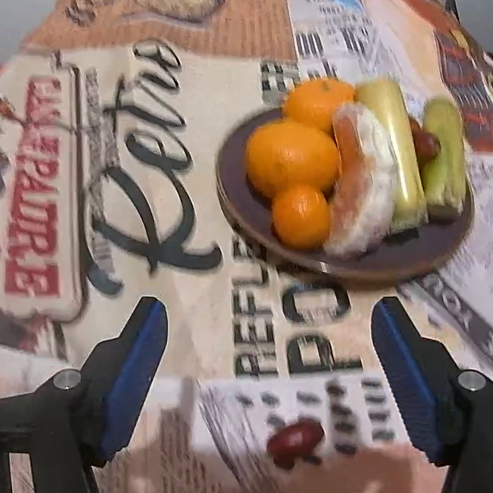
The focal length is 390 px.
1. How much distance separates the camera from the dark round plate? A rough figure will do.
23 cm
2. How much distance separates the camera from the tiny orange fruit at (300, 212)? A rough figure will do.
21 cm
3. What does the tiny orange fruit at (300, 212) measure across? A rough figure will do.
3 cm
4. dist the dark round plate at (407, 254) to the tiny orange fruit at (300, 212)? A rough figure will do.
8 cm
